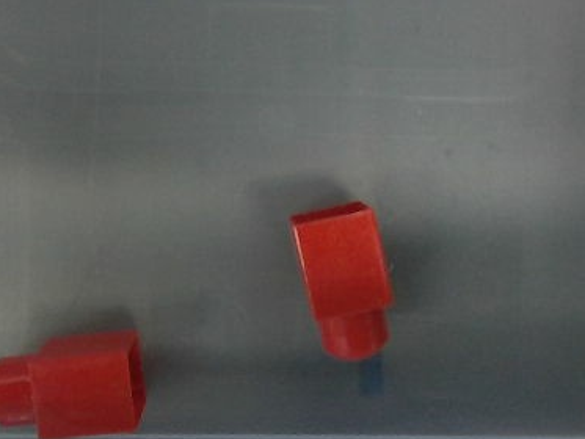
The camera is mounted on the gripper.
Question: Estimate the true distance between point (x=386, y=25) and point (x=247, y=102). No need to be exact.
Answer: Roughly 65 millimeters

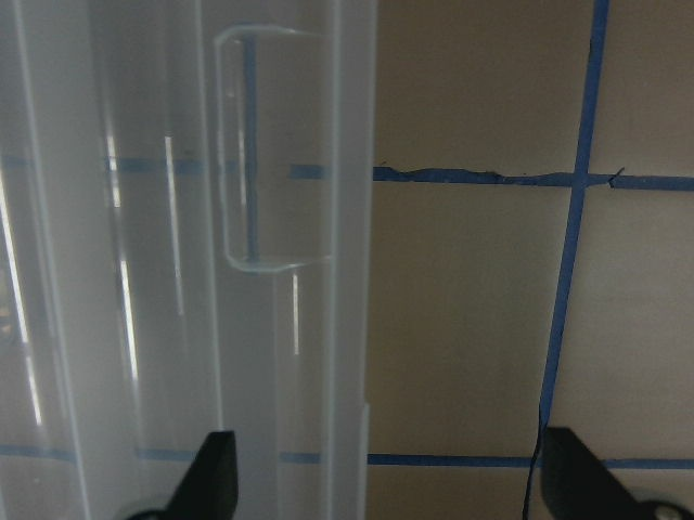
Question: Estimate the true distance between point (x=374, y=256) and point (x=257, y=164). No need to be exact.
Answer: Roughly 109 millimeters

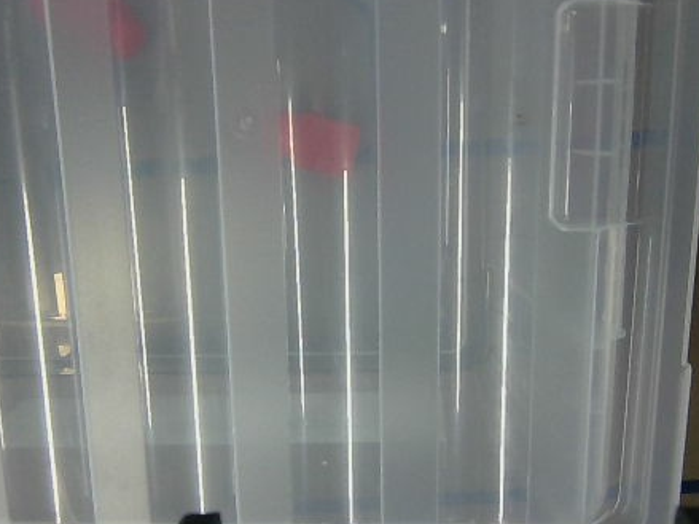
Question: Estimate the true distance between point (x=666, y=486) and point (x=685, y=518). No need to be exact.
Answer: Roughly 168 millimeters

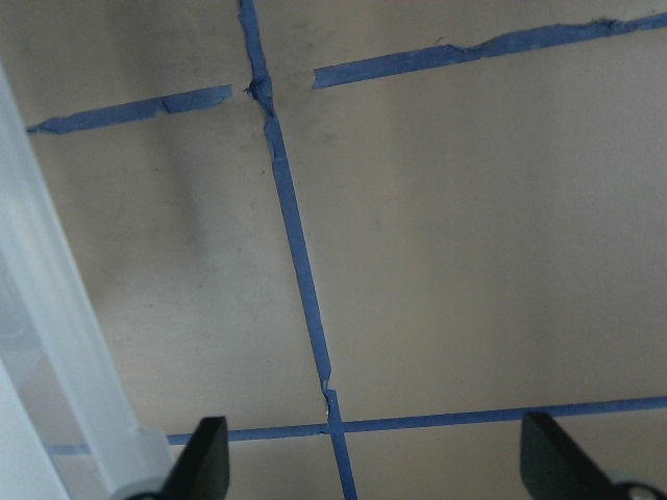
Question: Estimate the true distance between point (x=453, y=365) and point (x=154, y=164). No need to be exact.
Answer: Roughly 228 millimeters

